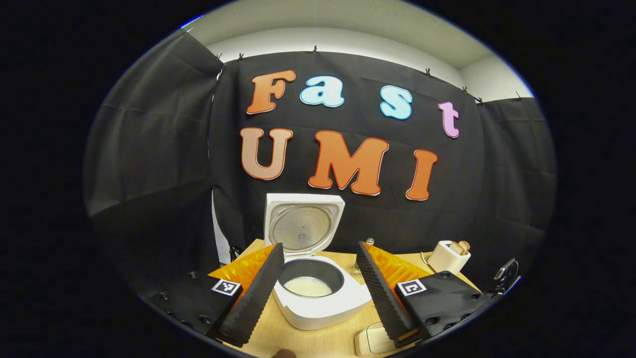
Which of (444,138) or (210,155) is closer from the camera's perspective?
(444,138)

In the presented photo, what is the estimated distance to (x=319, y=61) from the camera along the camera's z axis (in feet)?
2.14

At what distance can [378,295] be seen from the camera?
71 millimetres

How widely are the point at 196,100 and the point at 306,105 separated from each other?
0.64 metres

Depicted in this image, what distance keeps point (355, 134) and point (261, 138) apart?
46.2cm

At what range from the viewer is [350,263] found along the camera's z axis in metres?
0.64

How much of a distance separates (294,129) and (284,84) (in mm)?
309

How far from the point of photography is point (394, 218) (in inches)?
29.05

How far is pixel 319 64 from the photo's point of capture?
65.4 centimetres

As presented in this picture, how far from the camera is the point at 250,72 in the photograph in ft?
2.24

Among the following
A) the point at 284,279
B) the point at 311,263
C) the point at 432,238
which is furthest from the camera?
the point at 432,238

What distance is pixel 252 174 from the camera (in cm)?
79.2

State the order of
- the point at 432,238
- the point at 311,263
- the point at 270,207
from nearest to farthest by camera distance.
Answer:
the point at 270,207
the point at 311,263
the point at 432,238

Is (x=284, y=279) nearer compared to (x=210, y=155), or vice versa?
(x=284, y=279)

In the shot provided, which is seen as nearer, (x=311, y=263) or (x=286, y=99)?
(x=311, y=263)

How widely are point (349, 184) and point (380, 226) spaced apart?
1.024 feet

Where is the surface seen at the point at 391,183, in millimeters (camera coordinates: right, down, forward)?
(357, 15, 713)

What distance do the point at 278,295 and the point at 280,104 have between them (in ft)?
2.85

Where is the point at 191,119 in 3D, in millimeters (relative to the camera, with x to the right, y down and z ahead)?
(-669, -365, 576)

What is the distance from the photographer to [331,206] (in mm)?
437

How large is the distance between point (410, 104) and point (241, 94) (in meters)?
0.94

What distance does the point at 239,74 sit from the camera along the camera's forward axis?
68.9cm

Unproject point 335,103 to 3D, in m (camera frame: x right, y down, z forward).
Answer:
(0.086, -0.422, 0.683)
